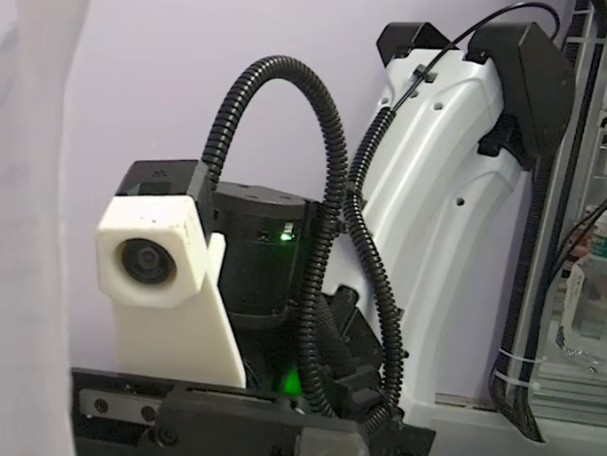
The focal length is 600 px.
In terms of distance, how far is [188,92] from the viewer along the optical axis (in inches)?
28.51

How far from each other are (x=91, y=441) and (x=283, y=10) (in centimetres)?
59.0

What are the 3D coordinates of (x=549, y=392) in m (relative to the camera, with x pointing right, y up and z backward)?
(0.296, -0.199, -0.953)

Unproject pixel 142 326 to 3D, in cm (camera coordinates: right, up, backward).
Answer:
(-6.1, -3.6, -22.4)

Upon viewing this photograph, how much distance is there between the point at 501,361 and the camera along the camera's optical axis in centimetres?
85.1

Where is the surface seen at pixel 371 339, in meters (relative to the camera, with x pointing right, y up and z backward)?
(0.032, -0.058, -0.377)

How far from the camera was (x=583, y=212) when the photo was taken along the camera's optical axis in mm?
813

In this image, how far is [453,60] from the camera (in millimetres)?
456

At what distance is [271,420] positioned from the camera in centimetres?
21.4

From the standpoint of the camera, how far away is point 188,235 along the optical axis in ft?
0.635

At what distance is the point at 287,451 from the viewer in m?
0.218

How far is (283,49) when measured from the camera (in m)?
0.731

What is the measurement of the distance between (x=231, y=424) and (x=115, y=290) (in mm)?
59

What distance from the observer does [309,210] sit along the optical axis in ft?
1.055
